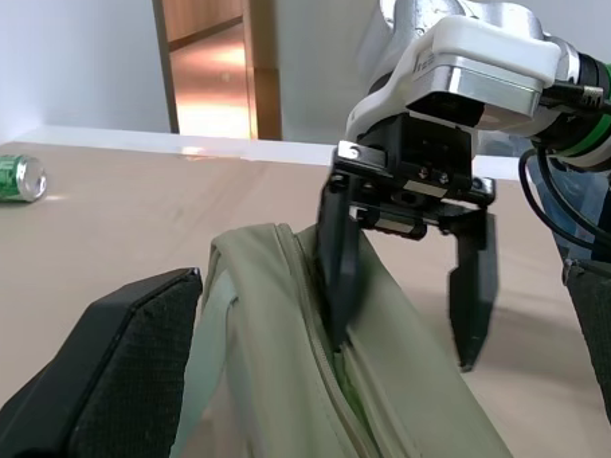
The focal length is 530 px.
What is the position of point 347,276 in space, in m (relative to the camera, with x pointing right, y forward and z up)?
(0.019, 0.232, -0.021)

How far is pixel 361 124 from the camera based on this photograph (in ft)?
0.917

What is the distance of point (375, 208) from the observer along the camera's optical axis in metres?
0.266

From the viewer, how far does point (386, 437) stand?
0.499ft

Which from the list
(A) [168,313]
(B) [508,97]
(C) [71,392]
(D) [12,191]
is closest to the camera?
(C) [71,392]

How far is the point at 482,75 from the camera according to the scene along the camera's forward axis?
183 millimetres

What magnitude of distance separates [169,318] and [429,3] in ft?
0.801

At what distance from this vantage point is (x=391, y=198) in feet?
0.866

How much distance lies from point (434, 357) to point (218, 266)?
0.106 m

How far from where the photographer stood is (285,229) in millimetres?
257

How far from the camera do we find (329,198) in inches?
10.06

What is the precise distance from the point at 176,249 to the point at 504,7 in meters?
0.375

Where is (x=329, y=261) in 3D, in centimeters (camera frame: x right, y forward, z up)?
(1.1, 23.7, -1.4)

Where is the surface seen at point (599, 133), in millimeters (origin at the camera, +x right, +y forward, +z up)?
(176, 310, 58)

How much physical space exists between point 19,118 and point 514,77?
861 millimetres

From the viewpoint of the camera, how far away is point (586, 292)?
92mm

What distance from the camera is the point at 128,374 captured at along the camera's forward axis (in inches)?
2.79

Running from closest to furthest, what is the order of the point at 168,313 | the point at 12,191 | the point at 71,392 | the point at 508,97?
the point at 71,392
the point at 168,313
the point at 508,97
the point at 12,191

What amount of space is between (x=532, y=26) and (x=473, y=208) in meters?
0.109

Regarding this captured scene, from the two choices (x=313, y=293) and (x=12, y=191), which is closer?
(x=313, y=293)

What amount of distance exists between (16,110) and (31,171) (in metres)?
0.283

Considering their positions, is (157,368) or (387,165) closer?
(157,368)

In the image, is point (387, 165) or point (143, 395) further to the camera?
point (387, 165)
